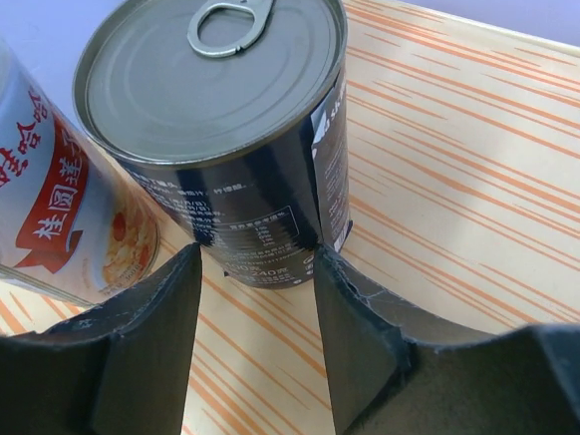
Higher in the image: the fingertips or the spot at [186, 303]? the fingertips
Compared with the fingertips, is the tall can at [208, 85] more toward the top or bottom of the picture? top
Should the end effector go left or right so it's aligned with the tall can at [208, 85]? left
